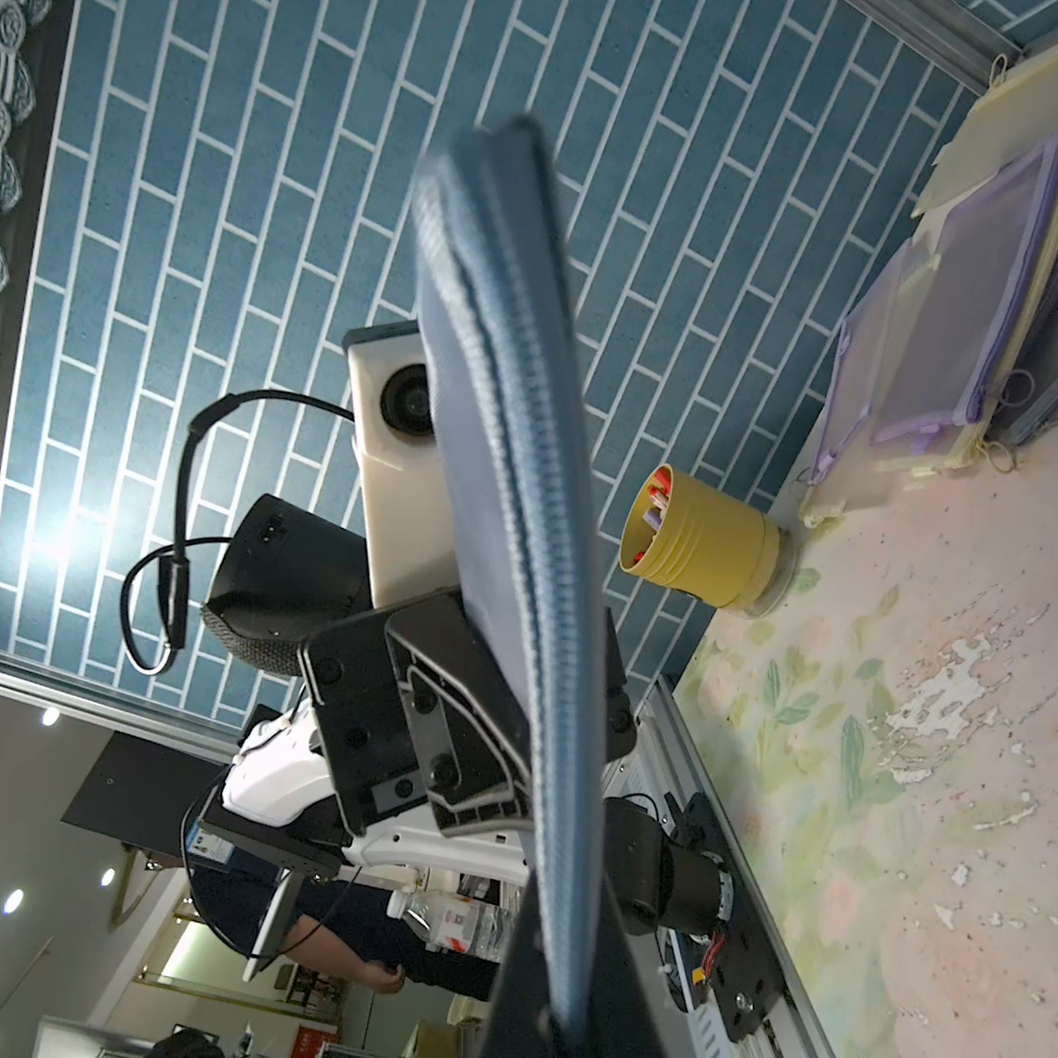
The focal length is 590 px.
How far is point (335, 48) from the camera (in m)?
0.564
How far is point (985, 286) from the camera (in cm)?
44.3
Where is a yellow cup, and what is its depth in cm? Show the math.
Pixel: (718, 553)
Endpoints: (630, 512), (789, 574)
Span in pixels = sqrt((789 - 630)^2 + (574 - 512)^2) = 171 px
Physical span ≈ 17.9 cm
Depth = focal length * physical span / span in pixels = 590 * 17.9 / 171 = 61.8 cm
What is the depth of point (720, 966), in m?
0.495
